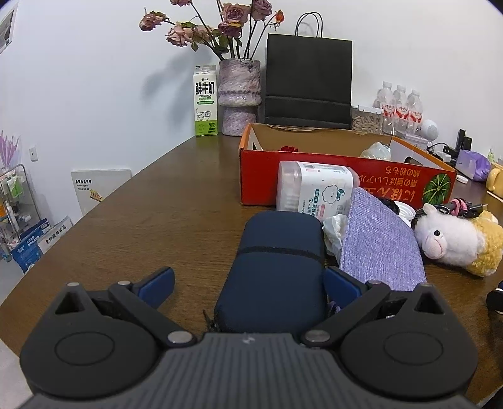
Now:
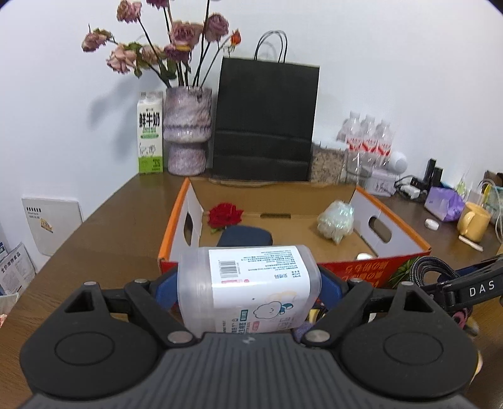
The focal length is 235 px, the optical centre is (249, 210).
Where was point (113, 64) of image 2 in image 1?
[174, 38]
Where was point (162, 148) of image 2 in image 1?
[216, 113]
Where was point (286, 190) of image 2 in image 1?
[332, 136]
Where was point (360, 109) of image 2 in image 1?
[392, 81]
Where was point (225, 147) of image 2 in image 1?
[275, 110]
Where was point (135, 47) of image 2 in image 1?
[190, 25]
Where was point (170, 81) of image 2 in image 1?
[223, 54]
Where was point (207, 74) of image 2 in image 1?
[255, 48]
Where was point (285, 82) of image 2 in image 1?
[324, 54]
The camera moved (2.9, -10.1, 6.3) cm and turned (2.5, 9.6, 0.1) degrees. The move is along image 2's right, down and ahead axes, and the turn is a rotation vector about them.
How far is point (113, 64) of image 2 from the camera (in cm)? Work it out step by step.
Same point in image 1: (174, 38)
Lens distortion: too large to triangulate
Estimated depth ≈ 38.1 cm
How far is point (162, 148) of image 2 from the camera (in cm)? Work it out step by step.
Same point in image 1: (216, 113)
Lens distortion: too large to triangulate
Estimated depth ≈ 61.6 cm
